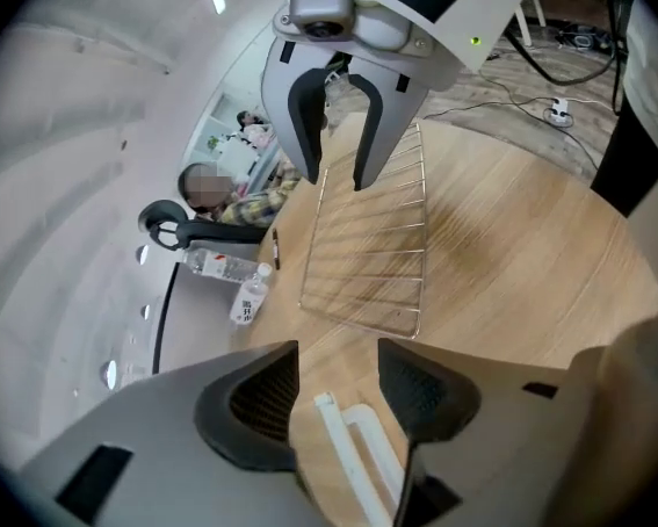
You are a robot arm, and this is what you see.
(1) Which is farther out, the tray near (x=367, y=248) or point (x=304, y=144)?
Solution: That would be the tray near (x=367, y=248).
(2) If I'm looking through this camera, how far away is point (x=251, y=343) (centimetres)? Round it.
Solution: About 42 cm.
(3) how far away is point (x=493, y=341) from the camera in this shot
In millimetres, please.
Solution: I'd say 101 mm.
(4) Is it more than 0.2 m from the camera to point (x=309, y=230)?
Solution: yep
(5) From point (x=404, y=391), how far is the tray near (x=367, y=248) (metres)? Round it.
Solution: Roughly 0.18 m in a straight line.
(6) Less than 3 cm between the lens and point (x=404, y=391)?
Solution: nope
